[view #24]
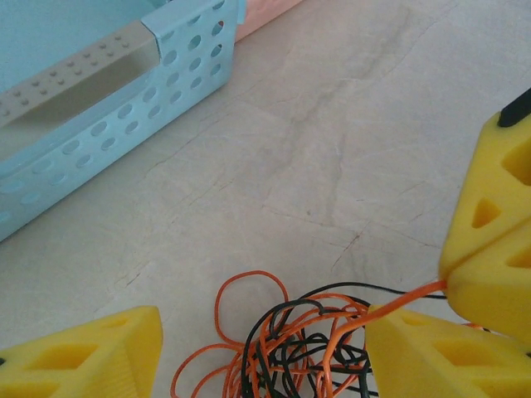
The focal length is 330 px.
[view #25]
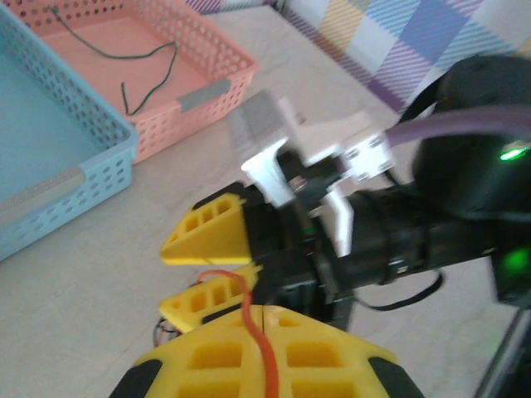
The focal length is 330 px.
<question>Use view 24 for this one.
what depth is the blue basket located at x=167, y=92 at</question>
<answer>about 0.169 m</answer>
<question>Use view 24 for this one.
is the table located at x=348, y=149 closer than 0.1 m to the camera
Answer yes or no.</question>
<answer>no</answer>
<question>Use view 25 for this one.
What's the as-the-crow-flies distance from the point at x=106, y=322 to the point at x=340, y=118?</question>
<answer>about 0.455 m</answer>
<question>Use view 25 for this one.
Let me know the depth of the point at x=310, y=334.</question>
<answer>about 0.073 m</answer>
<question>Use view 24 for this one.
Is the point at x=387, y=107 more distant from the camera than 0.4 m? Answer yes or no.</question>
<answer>no</answer>
